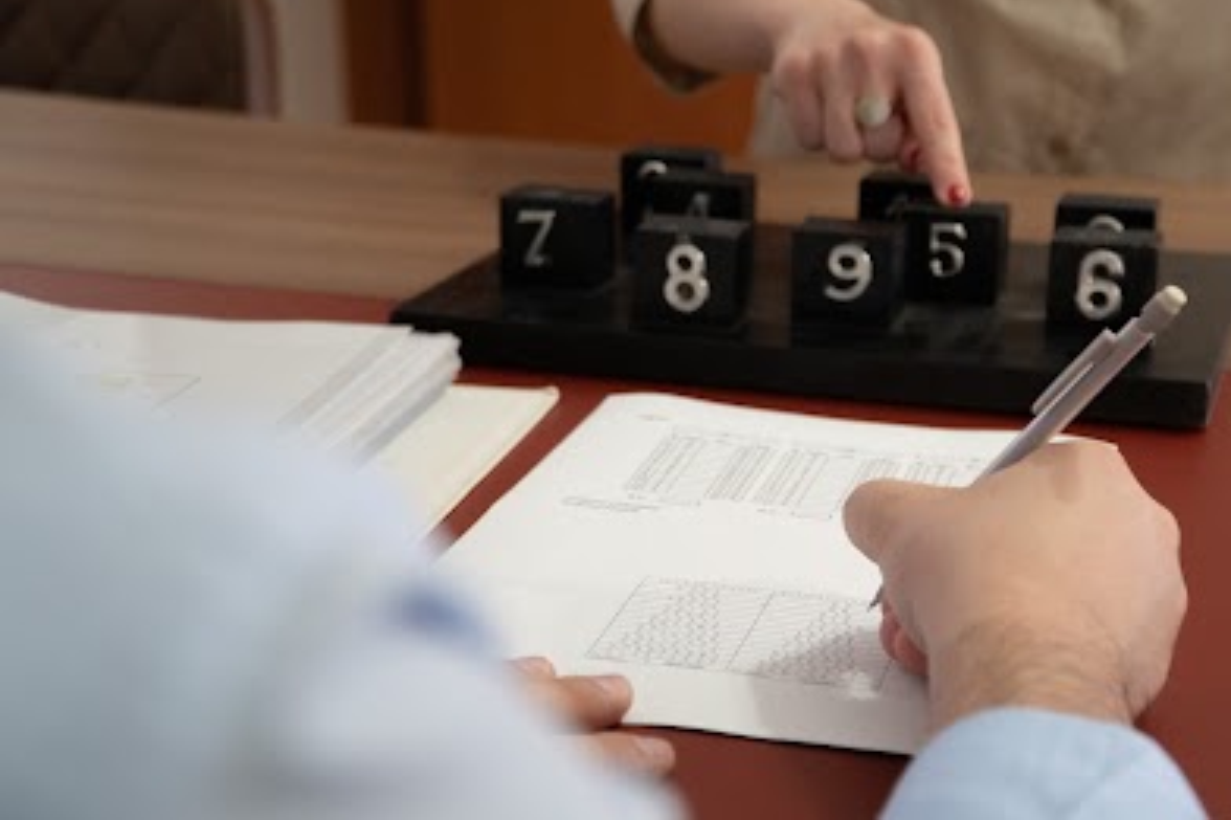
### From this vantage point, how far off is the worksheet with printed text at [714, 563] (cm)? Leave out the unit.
116.8

